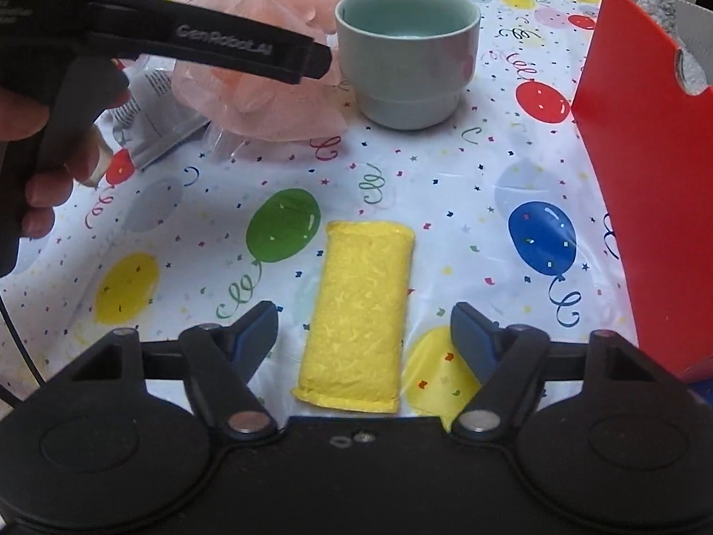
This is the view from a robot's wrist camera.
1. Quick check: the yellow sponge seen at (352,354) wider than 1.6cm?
Yes
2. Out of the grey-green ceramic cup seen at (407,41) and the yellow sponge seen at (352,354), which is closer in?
yellow sponge
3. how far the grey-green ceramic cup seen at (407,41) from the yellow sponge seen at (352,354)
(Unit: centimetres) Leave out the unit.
15.1
